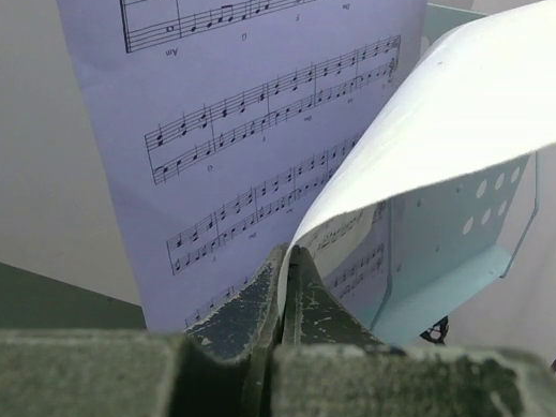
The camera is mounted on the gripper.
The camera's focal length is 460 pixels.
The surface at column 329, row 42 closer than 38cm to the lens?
yes
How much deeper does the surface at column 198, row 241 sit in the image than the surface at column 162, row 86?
4.9cm
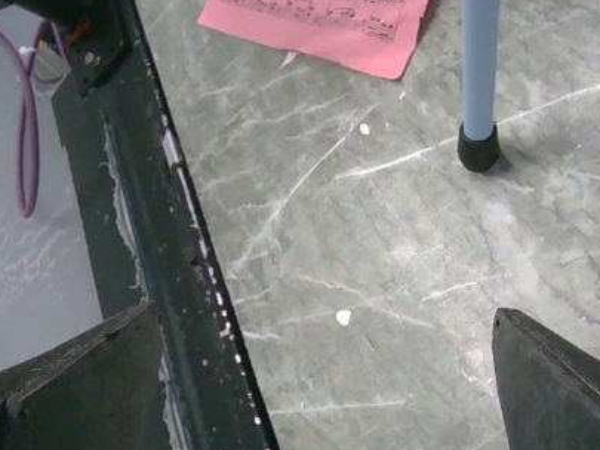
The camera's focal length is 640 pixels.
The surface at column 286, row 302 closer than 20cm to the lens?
no
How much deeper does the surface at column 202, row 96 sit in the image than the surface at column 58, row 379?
37.5cm
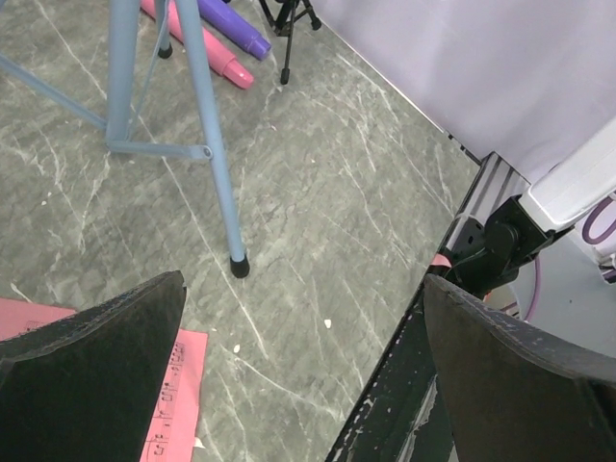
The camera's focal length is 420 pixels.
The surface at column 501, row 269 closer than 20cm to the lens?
no
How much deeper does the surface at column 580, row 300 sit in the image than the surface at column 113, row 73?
32.6cm
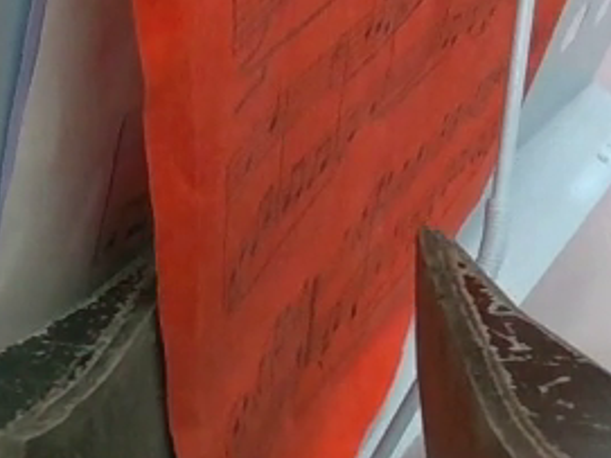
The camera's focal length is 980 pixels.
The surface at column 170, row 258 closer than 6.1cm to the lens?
no
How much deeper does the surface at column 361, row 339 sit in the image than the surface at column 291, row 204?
5.8cm
